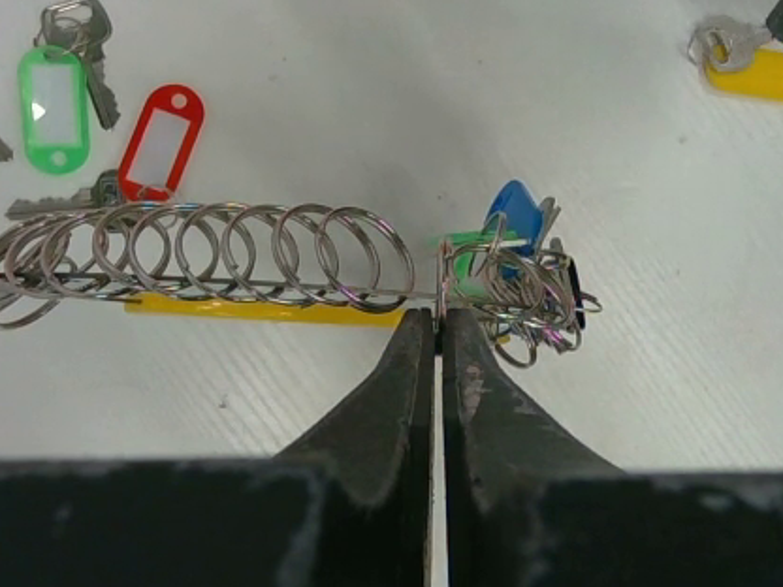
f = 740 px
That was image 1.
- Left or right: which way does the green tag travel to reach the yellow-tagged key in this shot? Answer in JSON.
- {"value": "right"}
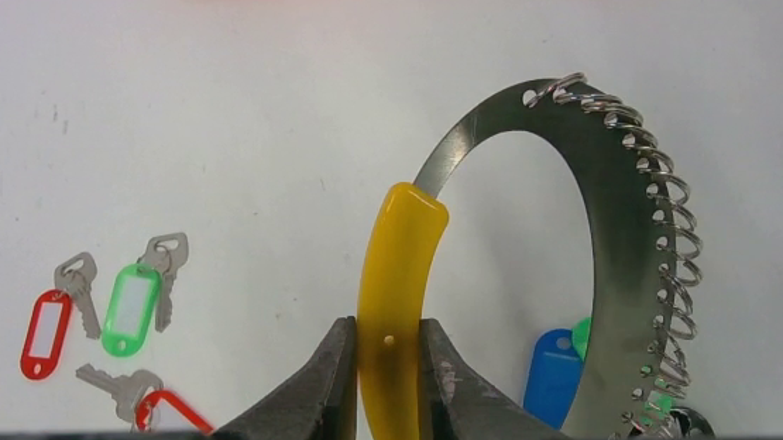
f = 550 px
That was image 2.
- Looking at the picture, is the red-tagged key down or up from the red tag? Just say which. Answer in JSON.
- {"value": "down"}
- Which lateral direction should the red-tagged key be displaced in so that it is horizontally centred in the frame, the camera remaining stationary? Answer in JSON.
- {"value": "right"}
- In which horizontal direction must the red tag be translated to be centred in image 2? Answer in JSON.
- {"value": "right"}
